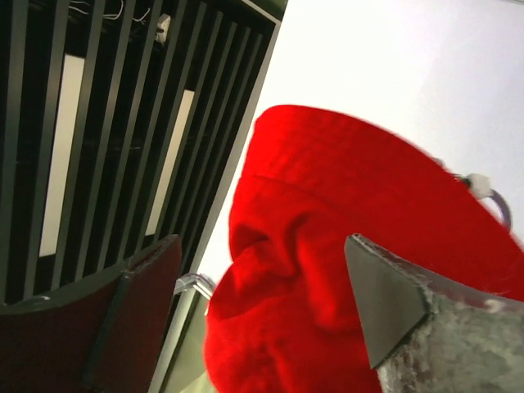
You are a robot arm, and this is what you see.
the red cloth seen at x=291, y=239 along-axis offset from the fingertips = 16 mm
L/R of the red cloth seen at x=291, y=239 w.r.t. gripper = Right
